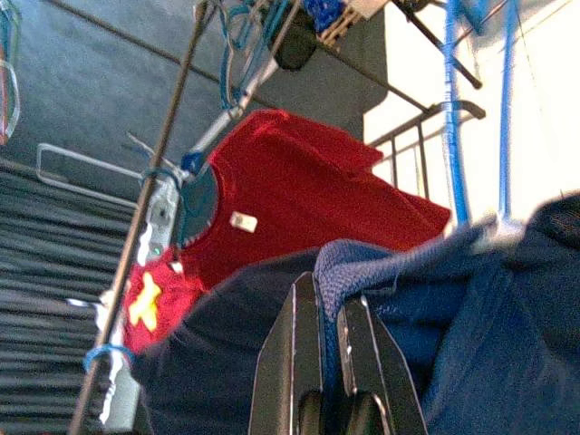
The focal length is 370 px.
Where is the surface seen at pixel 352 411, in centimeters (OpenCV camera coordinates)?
(1.0, 3.4, 6.3)

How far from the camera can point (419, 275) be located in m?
0.09

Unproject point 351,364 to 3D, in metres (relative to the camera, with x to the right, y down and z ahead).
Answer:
(0.011, 0.028, 0.069)

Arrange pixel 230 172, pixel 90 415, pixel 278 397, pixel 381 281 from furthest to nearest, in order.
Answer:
pixel 230 172 → pixel 90 415 → pixel 381 281 → pixel 278 397

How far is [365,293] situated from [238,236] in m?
0.58

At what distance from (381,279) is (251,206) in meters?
0.58

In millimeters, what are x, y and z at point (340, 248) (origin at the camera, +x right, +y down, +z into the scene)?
(13, 9, 96)

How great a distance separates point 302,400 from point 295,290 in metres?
0.03

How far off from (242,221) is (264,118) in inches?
7.21

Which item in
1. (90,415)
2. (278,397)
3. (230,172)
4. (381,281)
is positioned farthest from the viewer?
(230,172)

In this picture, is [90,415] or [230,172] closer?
[90,415]

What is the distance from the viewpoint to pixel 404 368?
7.0 cm

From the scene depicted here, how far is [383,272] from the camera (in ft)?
0.29

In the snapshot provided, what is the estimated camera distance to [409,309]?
97 mm

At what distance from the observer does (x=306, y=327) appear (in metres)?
0.08

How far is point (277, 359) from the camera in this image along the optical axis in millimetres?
71

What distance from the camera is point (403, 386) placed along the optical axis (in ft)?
0.22

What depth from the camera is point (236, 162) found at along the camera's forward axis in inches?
25.15

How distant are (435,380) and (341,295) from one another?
0.134 feet

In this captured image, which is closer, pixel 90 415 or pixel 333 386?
pixel 333 386

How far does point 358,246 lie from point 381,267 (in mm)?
10

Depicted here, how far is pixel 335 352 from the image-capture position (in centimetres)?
7.8

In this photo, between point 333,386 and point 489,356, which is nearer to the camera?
point 333,386
